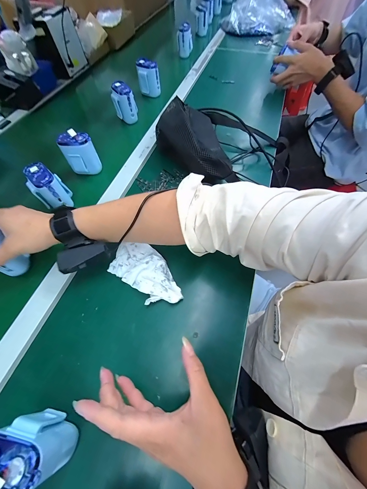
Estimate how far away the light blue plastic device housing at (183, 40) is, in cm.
78.9
